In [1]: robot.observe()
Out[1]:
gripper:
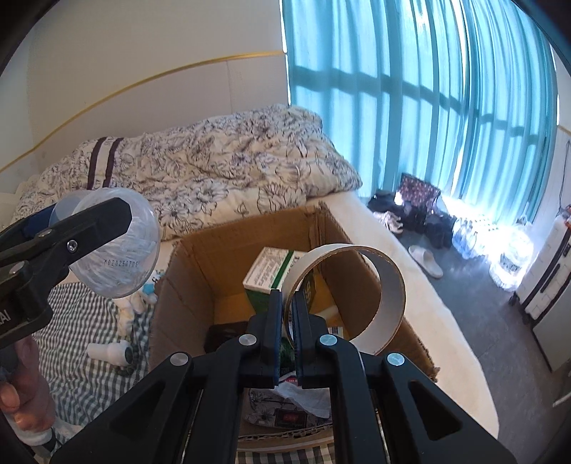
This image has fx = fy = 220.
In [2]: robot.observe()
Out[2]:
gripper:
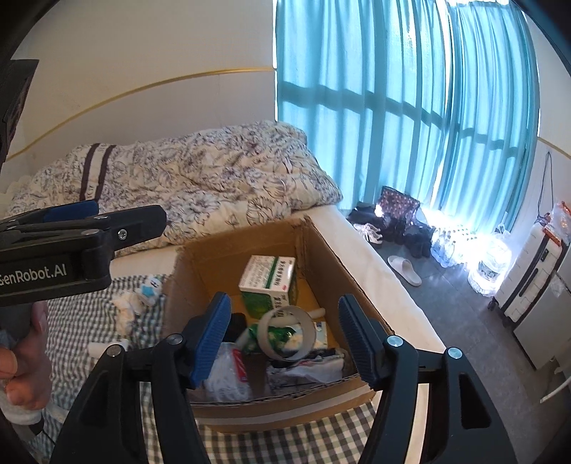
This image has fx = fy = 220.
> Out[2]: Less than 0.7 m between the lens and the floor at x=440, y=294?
Nope
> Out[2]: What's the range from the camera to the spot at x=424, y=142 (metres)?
About 1.520 m
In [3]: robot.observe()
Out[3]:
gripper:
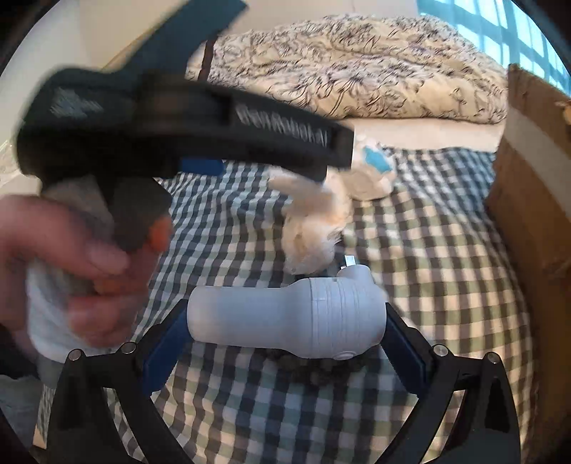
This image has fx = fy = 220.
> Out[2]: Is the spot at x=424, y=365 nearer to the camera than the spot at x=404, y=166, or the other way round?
The spot at x=424, y=365
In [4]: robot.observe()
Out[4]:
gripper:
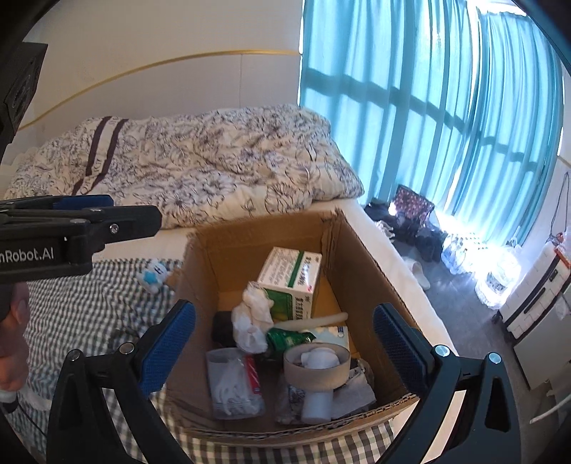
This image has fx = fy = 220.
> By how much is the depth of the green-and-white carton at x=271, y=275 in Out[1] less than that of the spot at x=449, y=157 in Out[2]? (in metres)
1.262 m
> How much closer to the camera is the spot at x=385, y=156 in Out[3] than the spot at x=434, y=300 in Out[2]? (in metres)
0.953 m
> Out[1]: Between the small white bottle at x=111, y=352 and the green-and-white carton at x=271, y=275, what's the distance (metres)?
About 0.310 m
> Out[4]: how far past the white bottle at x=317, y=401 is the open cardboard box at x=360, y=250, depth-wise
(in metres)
About 0.078 m
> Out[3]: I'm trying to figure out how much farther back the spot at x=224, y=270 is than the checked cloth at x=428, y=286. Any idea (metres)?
About 0.058 m
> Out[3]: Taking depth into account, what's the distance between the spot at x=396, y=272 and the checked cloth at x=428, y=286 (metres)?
About 0.026 m
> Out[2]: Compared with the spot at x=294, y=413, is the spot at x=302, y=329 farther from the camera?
Yep
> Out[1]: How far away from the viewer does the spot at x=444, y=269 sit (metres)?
About 1.154 m
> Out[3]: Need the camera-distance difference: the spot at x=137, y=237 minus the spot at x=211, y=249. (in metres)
About -0.122 m
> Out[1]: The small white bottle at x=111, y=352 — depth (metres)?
About 0.246 m
